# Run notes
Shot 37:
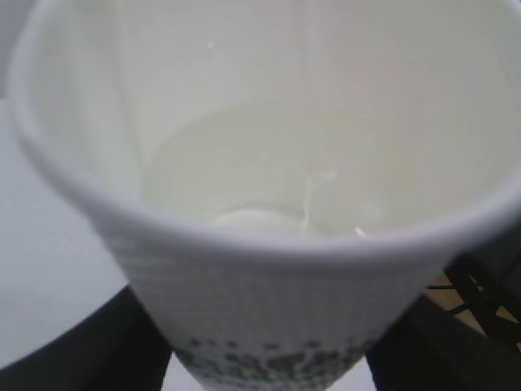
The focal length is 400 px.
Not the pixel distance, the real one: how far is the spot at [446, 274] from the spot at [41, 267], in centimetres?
About 38.7 centimetres
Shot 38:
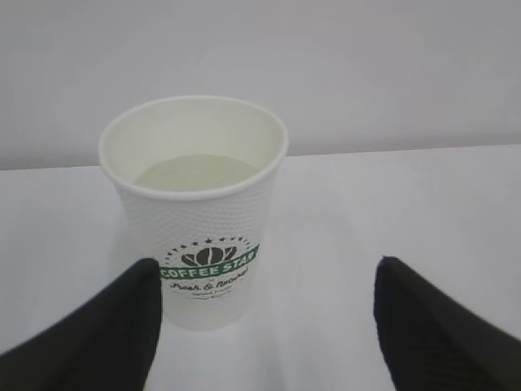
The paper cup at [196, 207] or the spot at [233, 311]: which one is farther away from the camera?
The spot at [233, 311]
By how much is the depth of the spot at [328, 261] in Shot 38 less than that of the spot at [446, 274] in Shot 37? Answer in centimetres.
9.3 centimetres
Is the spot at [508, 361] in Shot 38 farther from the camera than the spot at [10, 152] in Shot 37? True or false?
False
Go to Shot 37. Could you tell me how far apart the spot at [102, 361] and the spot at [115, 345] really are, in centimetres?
About 0.5 centimetres
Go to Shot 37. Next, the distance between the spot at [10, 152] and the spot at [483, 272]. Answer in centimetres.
About 57.0 centimetres
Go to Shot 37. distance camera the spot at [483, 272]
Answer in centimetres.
About 35.2 centimetres
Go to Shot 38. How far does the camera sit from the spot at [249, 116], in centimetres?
About 21.6 centimetres
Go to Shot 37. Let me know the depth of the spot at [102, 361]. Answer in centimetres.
About 6.8 centimetres
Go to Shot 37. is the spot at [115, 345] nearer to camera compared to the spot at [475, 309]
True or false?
True
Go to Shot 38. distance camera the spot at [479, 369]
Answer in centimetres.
About 6.7 centimetres
